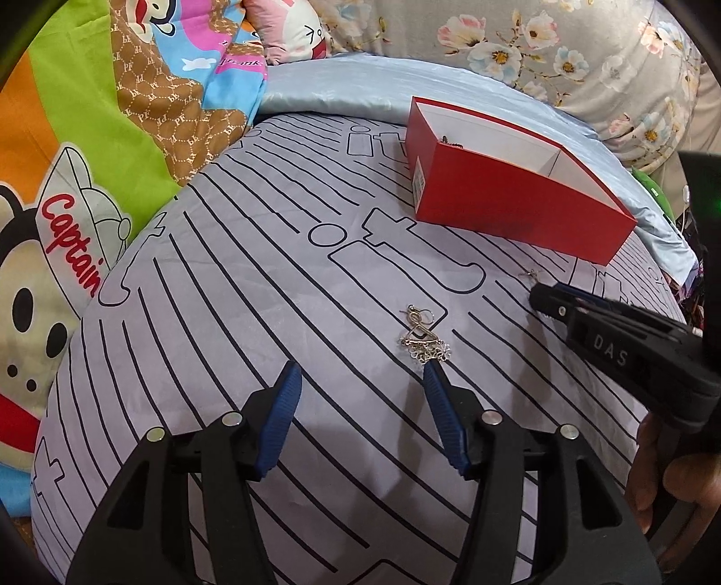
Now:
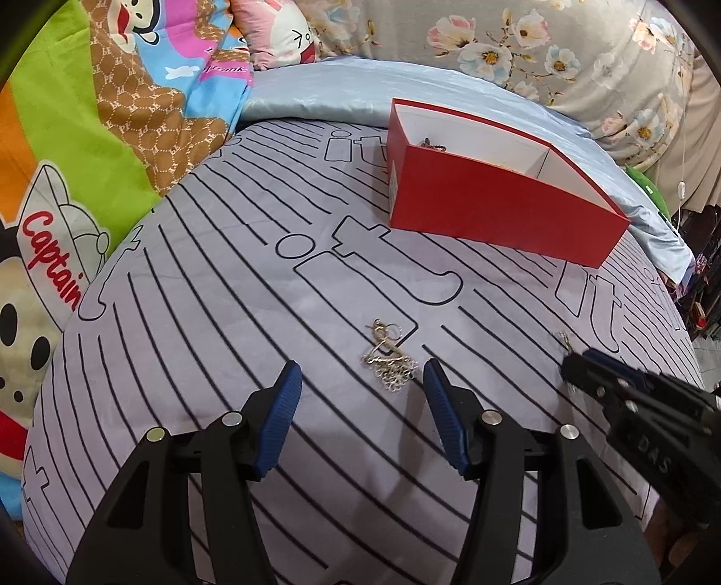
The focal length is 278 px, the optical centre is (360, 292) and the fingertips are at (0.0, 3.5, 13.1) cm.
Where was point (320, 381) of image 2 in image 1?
[360, 362]
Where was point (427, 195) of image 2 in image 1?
[452, 190]
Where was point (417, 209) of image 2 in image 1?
[441, 203]
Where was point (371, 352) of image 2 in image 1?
[407, 335]
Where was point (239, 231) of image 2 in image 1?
[270, 219]
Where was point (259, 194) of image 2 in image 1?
[286, 184]
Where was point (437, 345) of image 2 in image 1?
[465, 330]
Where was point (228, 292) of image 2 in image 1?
[263, 277]
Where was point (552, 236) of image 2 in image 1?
[564, 233]
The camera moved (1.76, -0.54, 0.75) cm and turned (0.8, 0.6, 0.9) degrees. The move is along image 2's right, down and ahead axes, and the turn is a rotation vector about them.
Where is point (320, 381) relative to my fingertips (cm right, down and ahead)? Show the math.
In image 1: (360, 362)
Lens distortion: small
With the camera's turn undone = (360, 362) rotated by (-0.8, -0.6, -0.9) degrees = (358, 366)
Parallax in x = 358 - 320 = 38 px
Pixels from centre = 358 - 360 = -2 px
Depth = (focal length · move right - pixels from centre · move ahead) / parallax = (278 · 1.76 - (-2) · 0.75) / 38 = (489.28 - (-1.5)) / 38 = 490.78 / 38 = 12.9 cm
Right of the camera ≈ -2.0 cm
Down from the camera ≈ 4.3 cm
From the fingertips = (right, down, depth) - fingertips = (-2.0, 4.3, 12.9) - (0.0, 3.5, 13.1) = (-2.0, 0.8, -0.2) cm
Is that point where the fingertips would close? yes
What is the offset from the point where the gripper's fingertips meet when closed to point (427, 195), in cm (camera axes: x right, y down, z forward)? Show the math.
In image 1: (452, 190)
Lens distortion: too large to triangulate
Depth ≈ 17.5 cm
Right of the camera ≈ 4.5 cm
Down from the camera ≈ -6.5 cm
From the fingertips = (right, down, depth) - fingertips = (4.5, -6.5, 17.5) - (0.0, 3.5, 13.1) = (4.5, -10.0, 4.4) cm
Is that point where the fingertips would close? no
